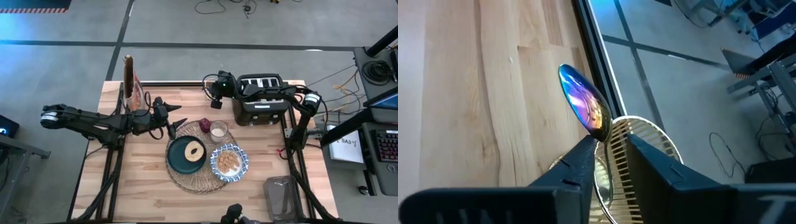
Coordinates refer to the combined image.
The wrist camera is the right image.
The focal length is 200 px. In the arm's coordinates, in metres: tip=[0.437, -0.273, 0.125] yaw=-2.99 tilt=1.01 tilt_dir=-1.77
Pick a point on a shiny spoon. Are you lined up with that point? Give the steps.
Shiny spoon: at (584, 104)
Where the gripper would land, going straight down: (548, 187)
Gap right in the picture ≈ -0.022 m, after correcting for the viewing angle (in raw pixels, the point is right of the landing spot)
Gap up in the picture ≈ 0.017 m
Picture right, in the arm's axes = (cos(yaw), sin(yaw)) = (cos(-2.99), sin(-2.99)) = (-0.989, -0.151)
Picture up, in the arm's axes = (-sin(yaw), cos(yaw)) = (0.151, -0.989)
Move = gap right × picture right + gap up × picture up = -0.022 × (-0.989, -0.151) + 0.017 × (0.151, -0.989) = (0.024, -0.013) m
Target = tip + move = (0.437, -0.273) + (0.024, -0.013) = (0.461, -0.286) m
Distance to move = √(0.024² + (-0.013)²) = 0.027 m
Lined up (within 0.02 m)? 0.027 ≥ 0.02, so no
